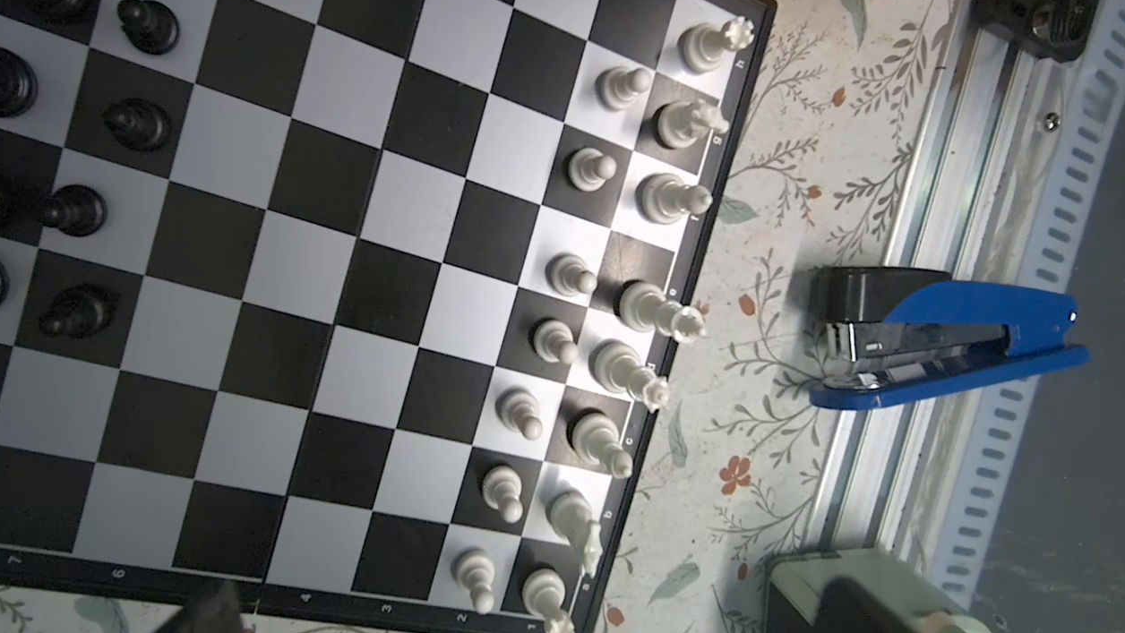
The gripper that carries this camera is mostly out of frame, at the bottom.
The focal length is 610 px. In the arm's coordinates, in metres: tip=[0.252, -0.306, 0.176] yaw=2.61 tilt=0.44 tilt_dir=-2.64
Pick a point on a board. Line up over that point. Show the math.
Board: pixel (319, 178)
Spot straight below the gripper: (432, 374)
Error right in the image ≈ -0.039 m
Error up in the image ≈ 0.071 m
Image right, in the arm's axes = (cos(yaw), sin(yaw)) = (cos(2.61), sin(2.61)) = (-0.862, 0.507)
Image up, in the arm's axes = (-sin(yaw), cos(yaw)) = (-0.507, -0.862)
Move = error right · image right + error up · image up = -0.039 · (-0.862, 0.507) + 0.071 · (-0.507, -0.862) = (-0.002, -0.081) m
Target = tip + move = (0.252, -0.306) + (-0.002, -0.081) = (0.250, -0.387) m
Distance to move = √((-0.002)² + (-0.081)²) = 0.081 m
Lined up to begin with (within 0.02 m)? 0.081 ≥ 0.02, so no
